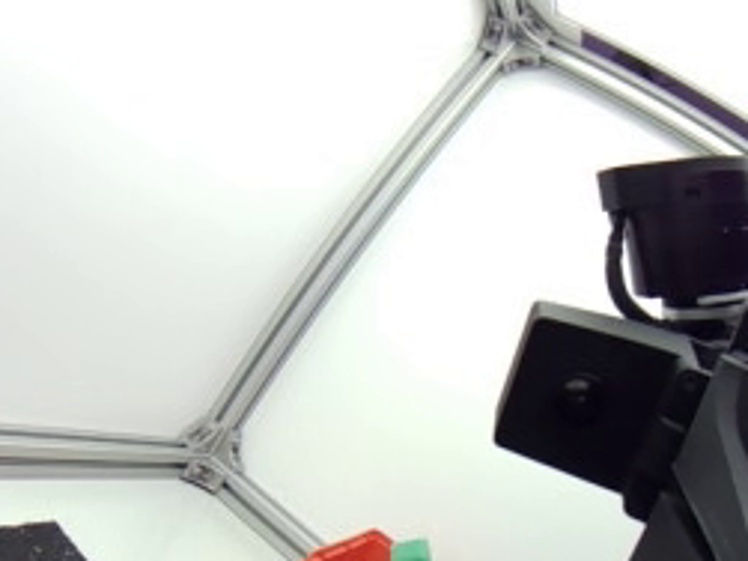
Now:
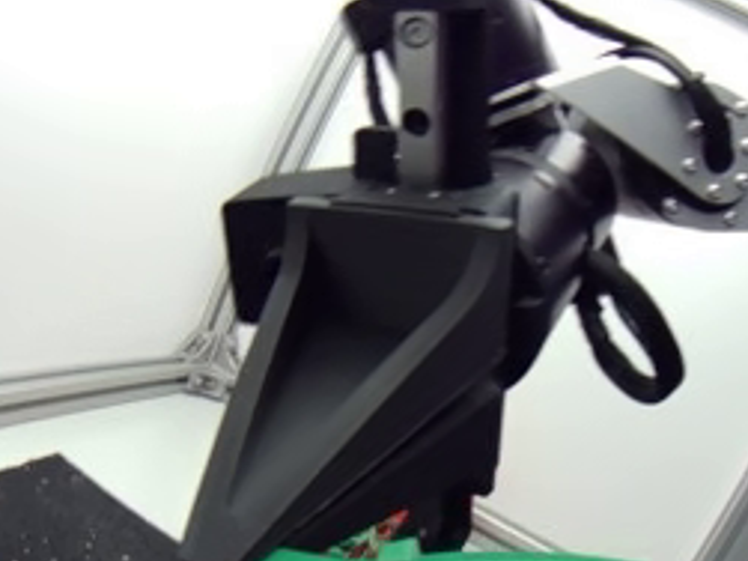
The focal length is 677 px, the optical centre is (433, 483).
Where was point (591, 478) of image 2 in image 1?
out of view
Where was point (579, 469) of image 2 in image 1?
out of view
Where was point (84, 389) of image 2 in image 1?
[87, 457]
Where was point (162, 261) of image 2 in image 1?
[186, 344]
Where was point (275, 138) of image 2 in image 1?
[319, 245]
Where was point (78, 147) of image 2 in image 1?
[134, 216]
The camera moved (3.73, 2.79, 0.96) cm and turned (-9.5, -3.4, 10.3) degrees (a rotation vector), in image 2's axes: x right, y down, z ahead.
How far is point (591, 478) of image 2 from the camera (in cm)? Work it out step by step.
Same point in image 1: out of view, so can't triangulate
Estimated depth: about 80.7 cm
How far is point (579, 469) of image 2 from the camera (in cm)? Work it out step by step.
Same point in image 1: out of view, so can't triangulate
Estimated depth: about 80.8 cm
